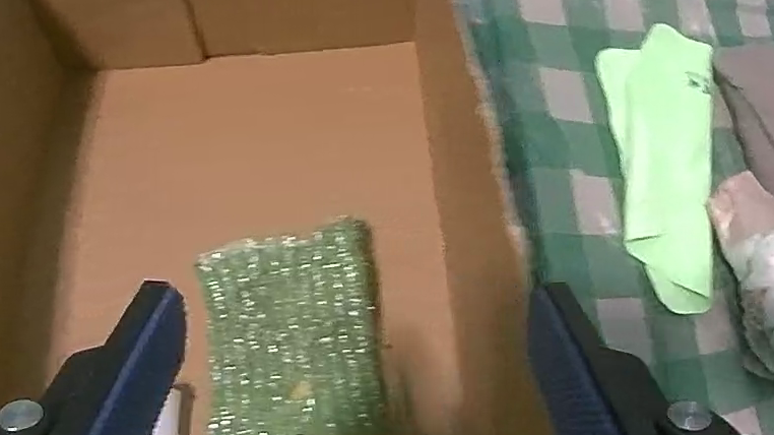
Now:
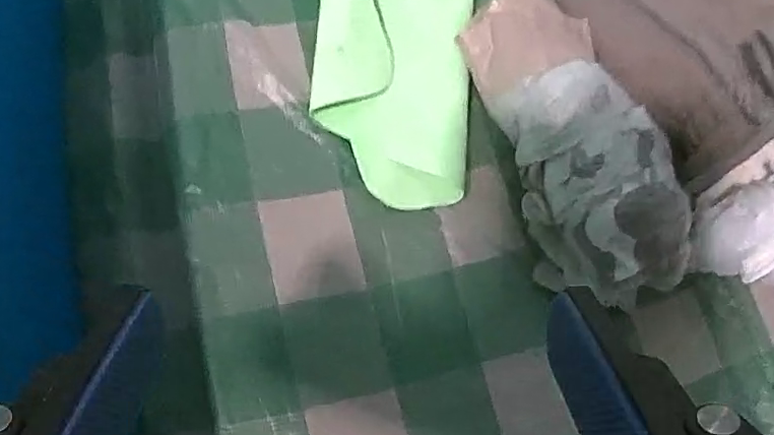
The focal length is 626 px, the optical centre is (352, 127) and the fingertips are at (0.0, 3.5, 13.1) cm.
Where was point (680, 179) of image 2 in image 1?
out of view
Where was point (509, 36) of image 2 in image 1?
[744, 205]
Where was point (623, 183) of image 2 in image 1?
out of view
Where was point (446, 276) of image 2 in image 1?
[697, 360]
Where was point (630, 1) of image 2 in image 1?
out of view
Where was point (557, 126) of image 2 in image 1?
out of view
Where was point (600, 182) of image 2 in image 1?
out of view
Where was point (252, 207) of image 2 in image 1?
[593, 302]
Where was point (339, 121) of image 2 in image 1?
[640, 250]
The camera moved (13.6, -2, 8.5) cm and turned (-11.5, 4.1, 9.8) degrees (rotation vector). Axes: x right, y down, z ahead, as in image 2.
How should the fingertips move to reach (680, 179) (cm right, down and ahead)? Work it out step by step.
In image 1: out of view, so can't triangulate
Estimated depth ~ 20.8 cm
Right of the camera ~ 12.1 cm
Down from the camera ~ 1.9 cm
From the fingertips = (right, down, depth) - fingertips = (12.1, 1.9, 20.8) - (0.0, 3.5, 13.1) = (12.1, -1.6, 7.7) cm
Is that point where the fingertips would close? no
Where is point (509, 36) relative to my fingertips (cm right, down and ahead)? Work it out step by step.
In image 1: (744, 205)
Lens distortion: too large to triangulate
Estimated depth ~ 22.3 cm
Right of the camera ~ 5.8 cm
Down from the camera ~ -3.4 cm
From the fingertips = (right, down, depth) - fingertips = (5.8, -3.4, 22.3) - (0.0, 3.5, 13.1) = (5.8, -6.9, 9.2) cm
Is that point where the fingertips would close? no
